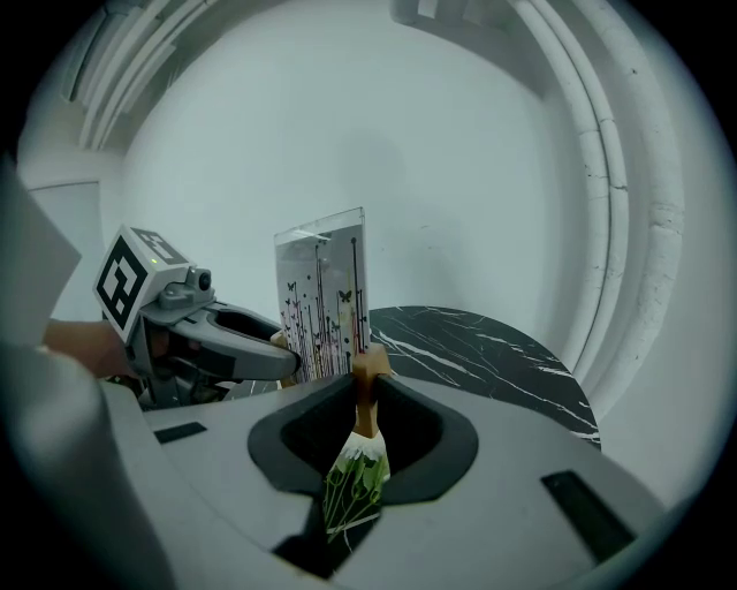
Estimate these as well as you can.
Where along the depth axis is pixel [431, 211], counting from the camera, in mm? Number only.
530
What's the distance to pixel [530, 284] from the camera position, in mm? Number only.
542
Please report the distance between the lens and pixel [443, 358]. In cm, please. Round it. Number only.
36
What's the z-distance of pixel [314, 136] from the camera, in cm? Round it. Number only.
49
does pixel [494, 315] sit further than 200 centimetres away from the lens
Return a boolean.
false
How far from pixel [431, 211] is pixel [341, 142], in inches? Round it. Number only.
16
